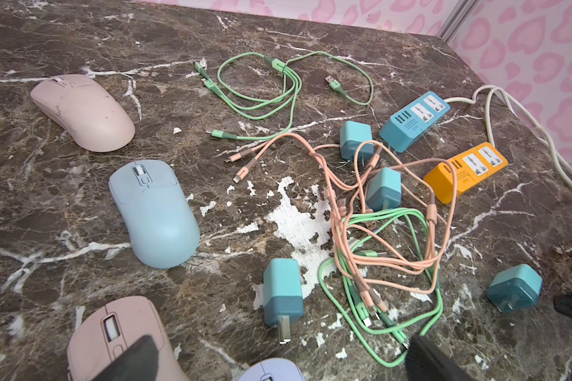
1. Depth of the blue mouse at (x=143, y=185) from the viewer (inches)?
9.4 inches
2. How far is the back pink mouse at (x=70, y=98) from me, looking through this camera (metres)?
0.265 metres
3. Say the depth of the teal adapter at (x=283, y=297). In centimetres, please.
21.4 centimetres
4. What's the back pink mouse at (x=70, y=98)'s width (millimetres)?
55 millimetres
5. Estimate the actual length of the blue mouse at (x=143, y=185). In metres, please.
0.106 metres
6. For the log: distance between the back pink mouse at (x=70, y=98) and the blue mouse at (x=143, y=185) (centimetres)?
12.5 centimetres
